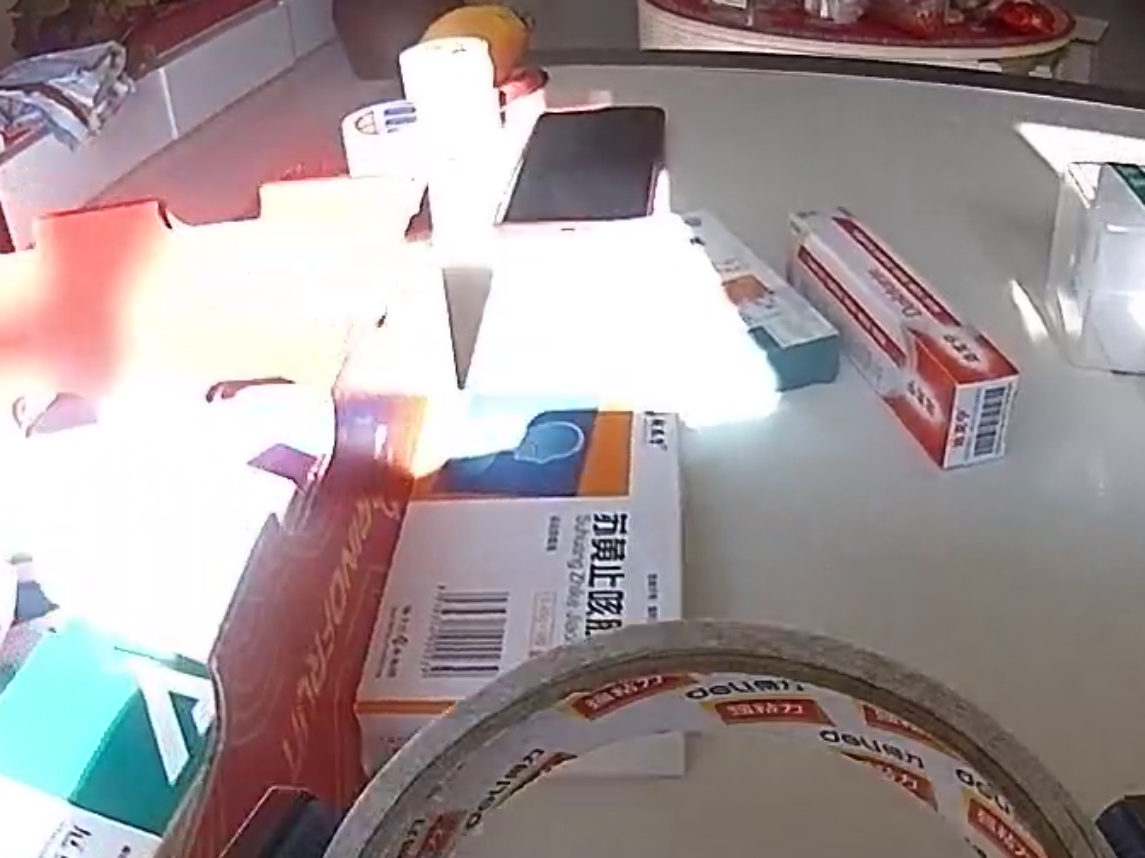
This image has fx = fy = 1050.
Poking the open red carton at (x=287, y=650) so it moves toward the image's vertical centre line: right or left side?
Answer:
left
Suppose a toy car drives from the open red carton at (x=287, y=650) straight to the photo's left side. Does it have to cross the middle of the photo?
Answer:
no
